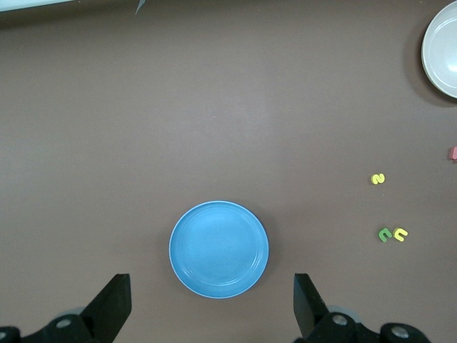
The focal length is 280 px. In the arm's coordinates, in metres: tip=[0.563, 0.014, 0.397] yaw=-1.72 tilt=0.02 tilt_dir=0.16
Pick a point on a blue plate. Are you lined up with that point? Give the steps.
Blue plate: pixel (218, 249)
Where the gripper would land: (227, 191)
Error right in the image ~ -0.020 m
Error up in the image ~ -0.116 m
Image right, in the arm's axes = (cos(yaw), sin(yaw)) = (cos(-1.72), sin(-1.72)) = (-0.149, -0.989)
Image up, in the arm's axes = (-sin(yaw), cos(yaw)) = (0.989, -0.149)
Move = error right * image right + error up * image up = -0.020 * (-0.149, -0.989) + (-0.116) * (0.989, -0.149) = (-0.112, 0.037) m
New position = tip + move = (0.563, 0.014) + (-0.112, 0.037) = (0.451, 0.051) m
Distance to move = sqrt((-0.112)**2 + 0.037**2) = 0.118 m
Lined up (within 0.02 m)? 0.118 >= 0.02, so no
